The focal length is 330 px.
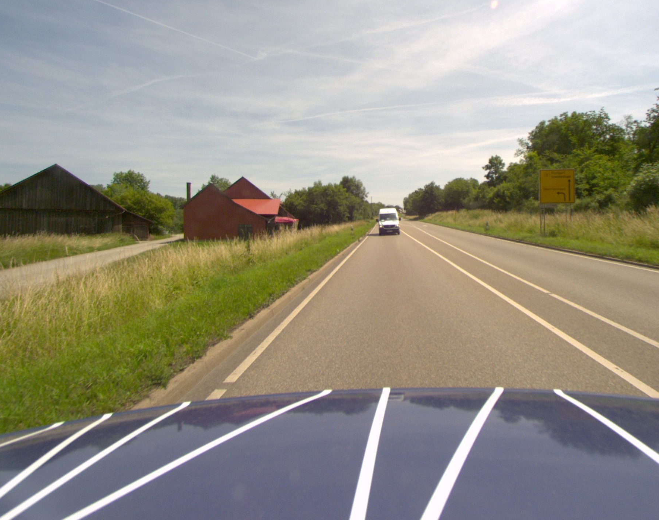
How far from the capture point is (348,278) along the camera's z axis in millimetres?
9552

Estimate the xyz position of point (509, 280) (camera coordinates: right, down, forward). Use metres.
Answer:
(4.62, 0.55, 7.95)

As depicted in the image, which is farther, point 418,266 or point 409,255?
point 409,255

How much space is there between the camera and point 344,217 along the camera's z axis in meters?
57.0

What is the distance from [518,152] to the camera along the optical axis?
63669 mm

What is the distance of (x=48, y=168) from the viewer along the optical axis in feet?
137

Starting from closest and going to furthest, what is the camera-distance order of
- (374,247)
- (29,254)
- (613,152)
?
(374,247), (29,254), (613,152)

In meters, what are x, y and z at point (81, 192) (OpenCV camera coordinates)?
(-27.75, -8.04, 43.29)

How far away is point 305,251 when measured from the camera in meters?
16.5

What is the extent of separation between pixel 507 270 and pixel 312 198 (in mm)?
56098

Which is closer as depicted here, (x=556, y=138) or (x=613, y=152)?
(x=613, y=152)

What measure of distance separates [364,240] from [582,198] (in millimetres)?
26068

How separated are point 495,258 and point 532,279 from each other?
4.26m

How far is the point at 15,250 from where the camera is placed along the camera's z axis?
899 inches

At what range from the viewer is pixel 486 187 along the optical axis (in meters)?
64.2

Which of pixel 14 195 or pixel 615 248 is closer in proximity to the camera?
pixel 615 248

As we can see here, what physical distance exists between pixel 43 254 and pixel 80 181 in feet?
79.1

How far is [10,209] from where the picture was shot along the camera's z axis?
41.4m

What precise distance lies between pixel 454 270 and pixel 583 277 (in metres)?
3.45

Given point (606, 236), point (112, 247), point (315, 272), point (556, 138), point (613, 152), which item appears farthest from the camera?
point (556, 138)

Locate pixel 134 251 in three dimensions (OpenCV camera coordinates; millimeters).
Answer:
(-15322, -883, 30398)

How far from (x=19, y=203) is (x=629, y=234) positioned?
177 ft

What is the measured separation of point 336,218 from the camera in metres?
56.6
